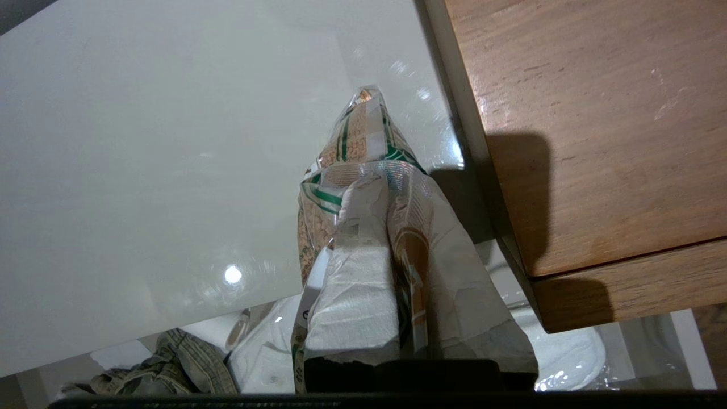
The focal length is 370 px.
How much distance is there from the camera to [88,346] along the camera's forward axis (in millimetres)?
369

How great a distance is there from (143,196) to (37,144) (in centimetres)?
14.0

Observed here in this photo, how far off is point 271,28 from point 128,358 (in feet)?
1.977

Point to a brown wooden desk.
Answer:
(596, 114)

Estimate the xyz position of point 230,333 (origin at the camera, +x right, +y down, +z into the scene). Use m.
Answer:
(-0.192, 0.182, 0.519)

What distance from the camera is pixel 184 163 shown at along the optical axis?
324mm

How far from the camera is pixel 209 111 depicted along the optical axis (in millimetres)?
314

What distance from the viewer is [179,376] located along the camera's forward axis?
0.520 metres

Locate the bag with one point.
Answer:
(352,136)

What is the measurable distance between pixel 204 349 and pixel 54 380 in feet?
1.300

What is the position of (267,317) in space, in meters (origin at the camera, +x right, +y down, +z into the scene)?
(-0.135, 0.154, 0.505)

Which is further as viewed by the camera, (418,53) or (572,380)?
(572,380)

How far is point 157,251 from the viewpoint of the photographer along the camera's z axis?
338 millimetres

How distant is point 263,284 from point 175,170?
13.0 cm

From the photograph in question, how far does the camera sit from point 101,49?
33.9 centimetres

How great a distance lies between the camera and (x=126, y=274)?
0.350 m

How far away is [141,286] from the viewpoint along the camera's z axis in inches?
13.64
